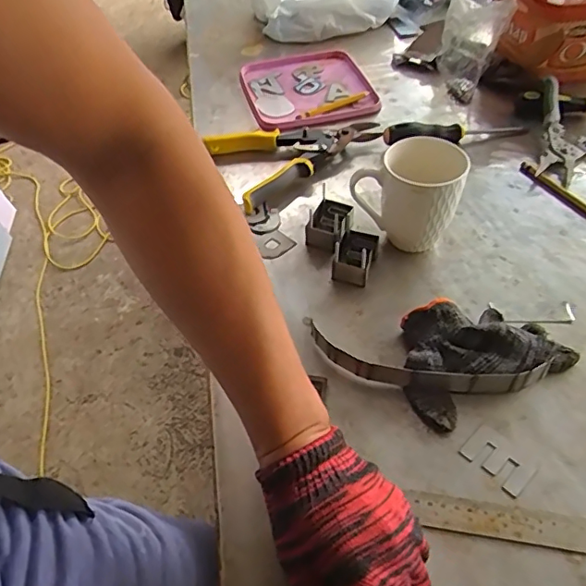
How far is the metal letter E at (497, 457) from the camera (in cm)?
43.7
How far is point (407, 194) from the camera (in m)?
0.530
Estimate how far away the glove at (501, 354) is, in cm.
49.1
